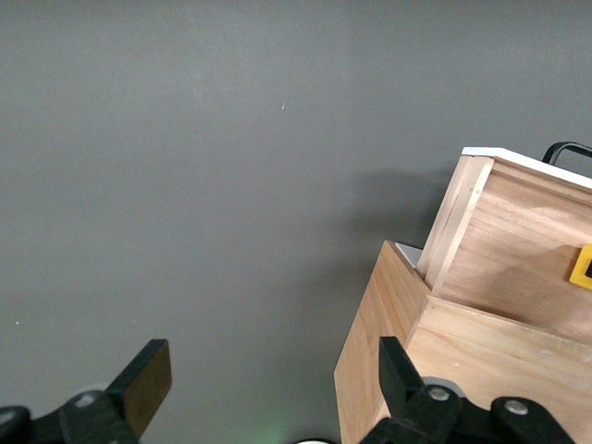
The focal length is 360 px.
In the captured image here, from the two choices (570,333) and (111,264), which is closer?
(570,333)

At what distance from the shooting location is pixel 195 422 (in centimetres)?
66.4

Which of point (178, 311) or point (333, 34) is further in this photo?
point (178, 311)

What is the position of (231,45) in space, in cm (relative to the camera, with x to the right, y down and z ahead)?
(-9.3, -25.0, 49.4)

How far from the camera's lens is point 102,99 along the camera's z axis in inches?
20.30

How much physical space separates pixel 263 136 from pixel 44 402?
2.086 ft

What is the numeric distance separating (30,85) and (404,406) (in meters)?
0.637

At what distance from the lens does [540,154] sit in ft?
1.717

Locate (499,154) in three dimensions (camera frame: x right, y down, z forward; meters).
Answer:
(0.195, -0.070, 0.345)

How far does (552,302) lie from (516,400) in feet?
1.396

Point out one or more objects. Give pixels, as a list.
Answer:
- block [583, 264]

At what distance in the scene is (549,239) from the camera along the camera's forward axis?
1.378 ft

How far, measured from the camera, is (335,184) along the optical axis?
21.33 inches

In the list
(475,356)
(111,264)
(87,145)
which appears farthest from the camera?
(111,264)

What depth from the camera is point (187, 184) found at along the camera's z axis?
1.791ft

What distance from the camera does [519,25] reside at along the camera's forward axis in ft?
1.574

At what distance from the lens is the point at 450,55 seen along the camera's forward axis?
0.491m

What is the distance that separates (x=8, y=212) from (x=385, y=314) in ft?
1.957
